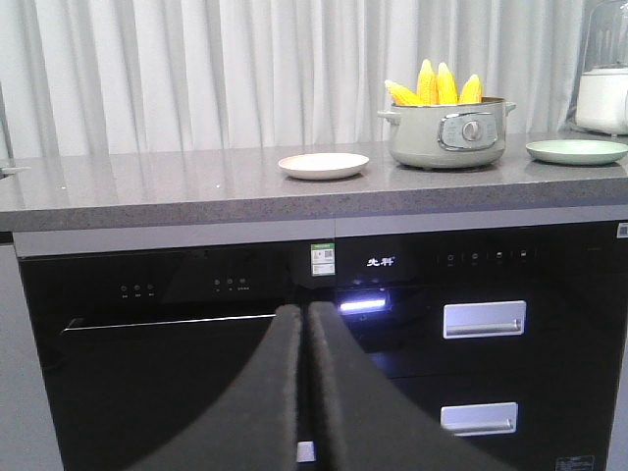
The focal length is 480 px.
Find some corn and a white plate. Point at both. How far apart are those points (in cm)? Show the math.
Corn: pixel (472, 90), depth ≈ 109.0 cm
White plate: pixel (310, 169), depth ≈ 96.8 cm
Difference in the image plane ≈ 40.8 cm
Depth difference = 109.0 - 96.8 = 12.2 cm
Total distance = sqrt(difference in the image plane^2 + depth difference^2) = sqrt(40.8^2 + 12.2^2) = 42.6 cm
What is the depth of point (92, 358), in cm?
94.3
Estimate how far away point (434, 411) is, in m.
1.030
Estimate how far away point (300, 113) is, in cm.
147.2
